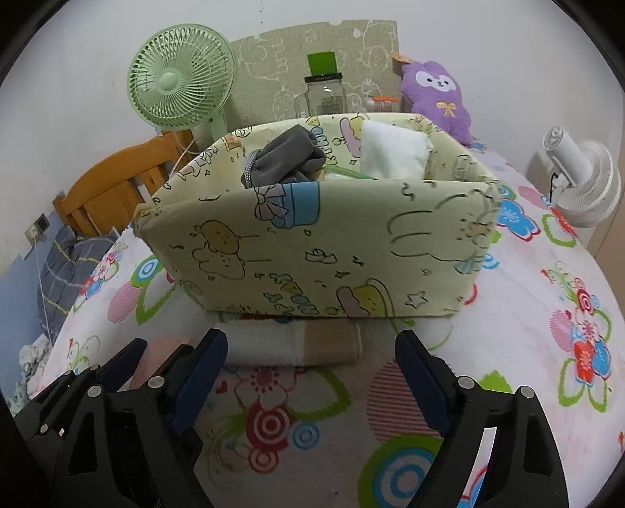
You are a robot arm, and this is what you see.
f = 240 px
Assess if the spot at <509, 225> is at a larger distance from the camera than the box located at <313, 250>. Yes or no?
yes

Assess if the spot at <250, 331> is at a larger distance from the camera than the spot at <400, 392>. Yes or no?
yes

Assess if the spot at <421, 220> is at a larger distance from the camera than the spot at <422, 174>. Yes or no?
no

If you measured straight from the box located at <313, 250> to the spot at <421, 220> with a ruler, what would you get?
5.1 cm

How far away from the viewer does the spot at <379, 224> sit?
9.4 cm

